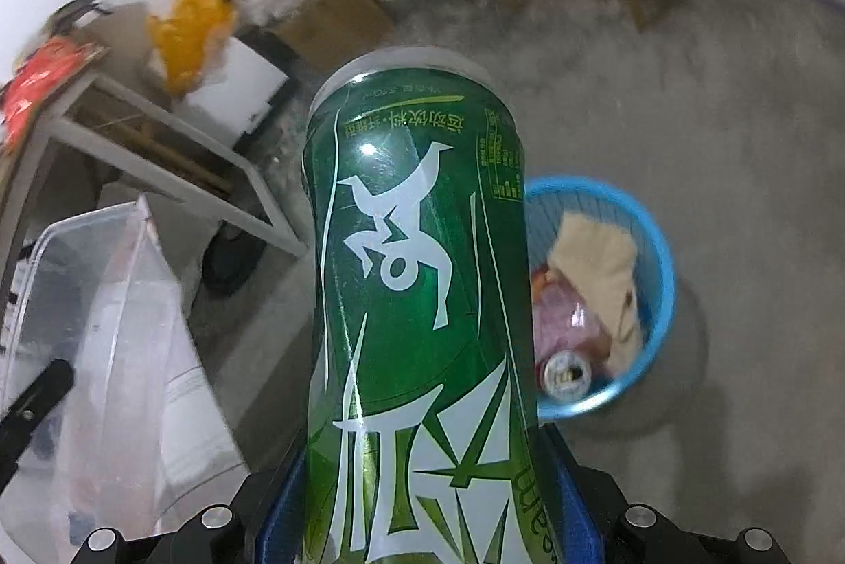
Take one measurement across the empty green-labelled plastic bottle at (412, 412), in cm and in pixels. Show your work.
True size ~ 5.4 cm
Endpoints: (307, 419), (534, 404)
Size in the image = sqrt((534 - 307)**2 + (419 - 404)**2) = 227 px
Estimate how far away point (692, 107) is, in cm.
55.1
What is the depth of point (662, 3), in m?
0.621
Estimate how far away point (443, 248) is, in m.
0.094
